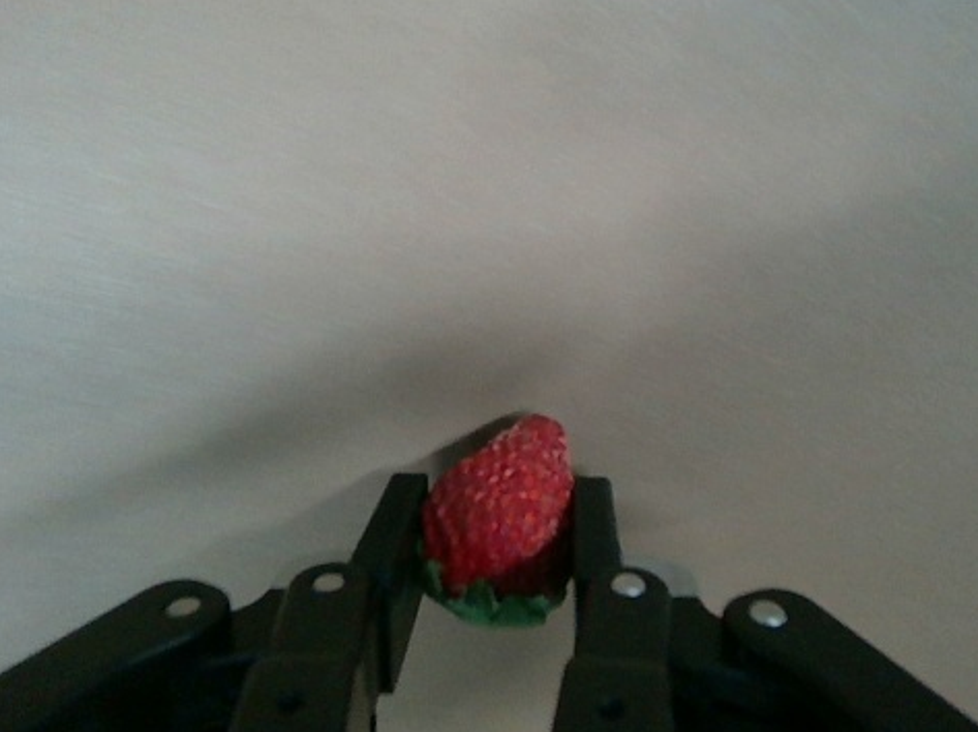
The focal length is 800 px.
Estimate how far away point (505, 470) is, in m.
0.142
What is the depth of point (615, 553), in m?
0.131
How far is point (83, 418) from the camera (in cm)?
15.8
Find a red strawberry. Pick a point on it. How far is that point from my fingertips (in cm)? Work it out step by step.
Where the fingertips would meet: at (497, 553), depth: about 16.4 cm
Red strawberry: at (497, 511), depth: about 13.7 cm
Ahead = object depth - fingertip depth = 13.7 - 16.4 = -2.7 cm
Right of the fingertips: about 0.2 cm
Down from the fingertips: about -1.7 cm
Straight-line distance = sqrt(ahead^2 + right^2 + down^2) = sqrt((-2.7)^2 + 0.2^2 + (-1.7)^2) = 3.2 cm
